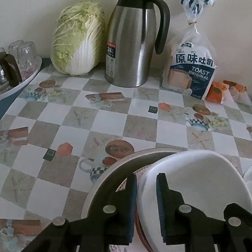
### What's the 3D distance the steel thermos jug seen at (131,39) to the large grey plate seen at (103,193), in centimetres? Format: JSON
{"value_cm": 33.3}

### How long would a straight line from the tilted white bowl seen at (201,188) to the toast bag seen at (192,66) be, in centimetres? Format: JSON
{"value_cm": 31.2}

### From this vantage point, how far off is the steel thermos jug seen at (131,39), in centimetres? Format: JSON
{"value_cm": 34.9}

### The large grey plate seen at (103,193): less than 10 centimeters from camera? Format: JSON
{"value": false}

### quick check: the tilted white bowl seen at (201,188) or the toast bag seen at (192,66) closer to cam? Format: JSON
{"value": "tilted white bowl"}

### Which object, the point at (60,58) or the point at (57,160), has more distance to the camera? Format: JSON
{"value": "point at (60,58)"}

